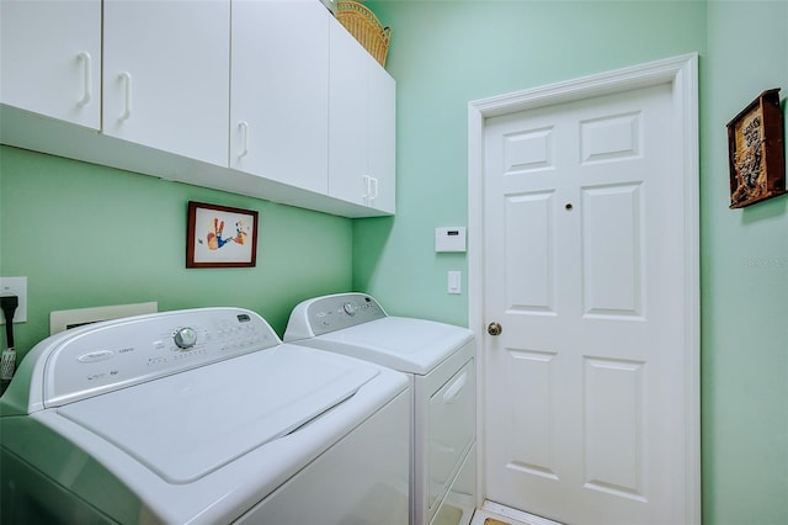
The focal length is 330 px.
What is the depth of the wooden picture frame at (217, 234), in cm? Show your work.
Endpoints: (186, 234), (257, 234)
Real span ≈ 29.1 cm
Span in pixels = 257 − 186 = 71 px
Distance = focal length × real span ÷ span in pixels = 330 × 29.1 ÷ 71 = 135.3 cm
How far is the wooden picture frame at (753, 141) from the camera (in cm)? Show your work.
Endpoints: (760, 93), (766, 200)
Real span ≈ 32.1 cm
Span in pixels = √((766 − 760)² + (200 − 93)²) = 107 px
Distance = focal length × real span ÷ span in pixels = 330 × 32.1 ÷ 107 = 99.0 cm
